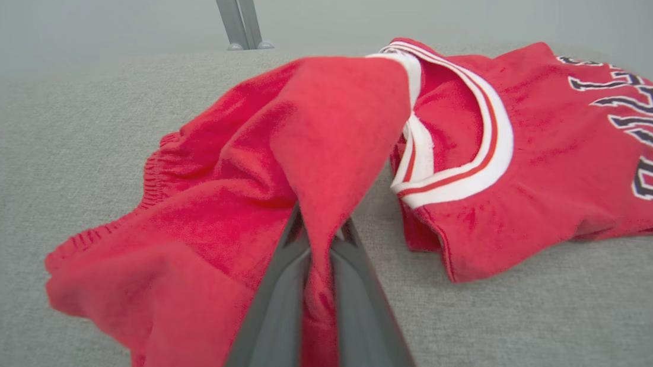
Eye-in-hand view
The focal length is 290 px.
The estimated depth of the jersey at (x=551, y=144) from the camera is 17.5 cm.
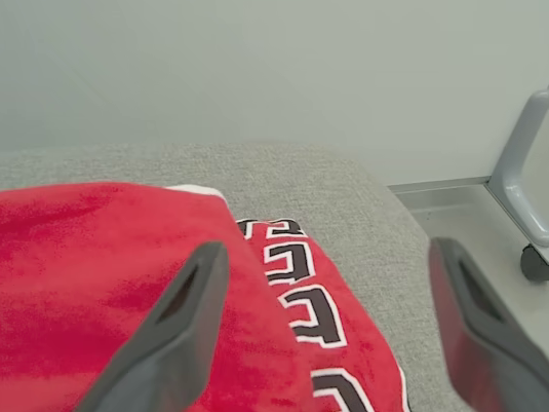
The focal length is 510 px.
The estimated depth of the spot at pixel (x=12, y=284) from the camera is 14.4 cm.
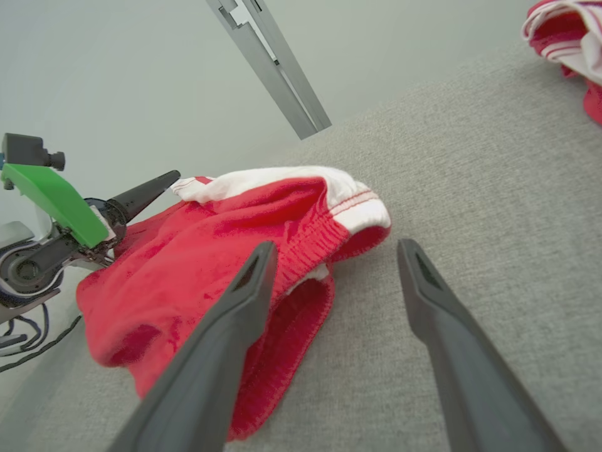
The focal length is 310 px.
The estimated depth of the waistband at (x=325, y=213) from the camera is 12.4 cm.
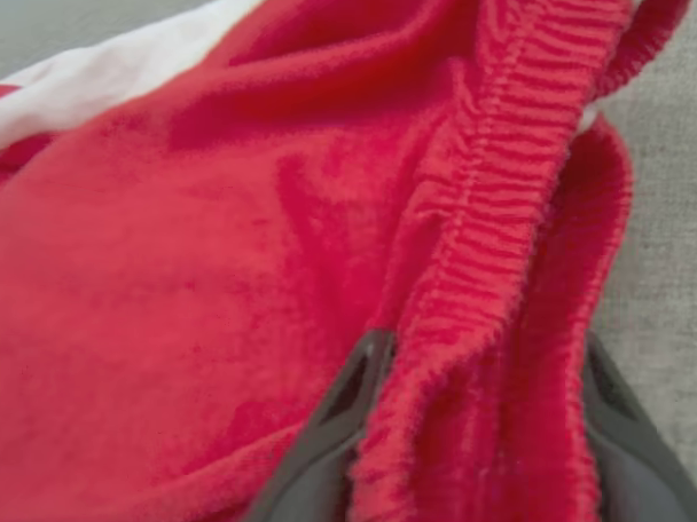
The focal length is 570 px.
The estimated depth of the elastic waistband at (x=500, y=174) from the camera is 8.6 cm.
